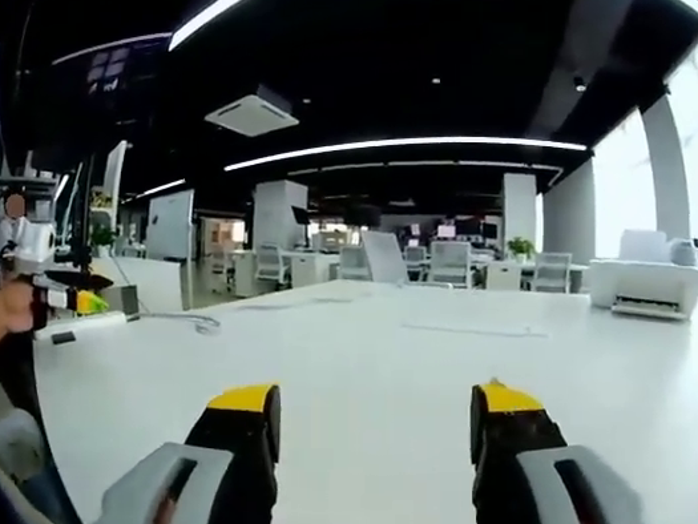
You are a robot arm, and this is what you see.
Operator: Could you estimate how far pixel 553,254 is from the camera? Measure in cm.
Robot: 244.1 centimeters
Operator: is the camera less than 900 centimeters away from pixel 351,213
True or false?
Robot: true
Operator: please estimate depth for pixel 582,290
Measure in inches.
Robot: 90.0 inches
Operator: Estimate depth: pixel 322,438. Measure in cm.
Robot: 19.7 centimeters
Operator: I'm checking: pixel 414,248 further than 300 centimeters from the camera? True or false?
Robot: true
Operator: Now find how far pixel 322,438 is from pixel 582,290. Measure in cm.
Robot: 332.7 centimeters
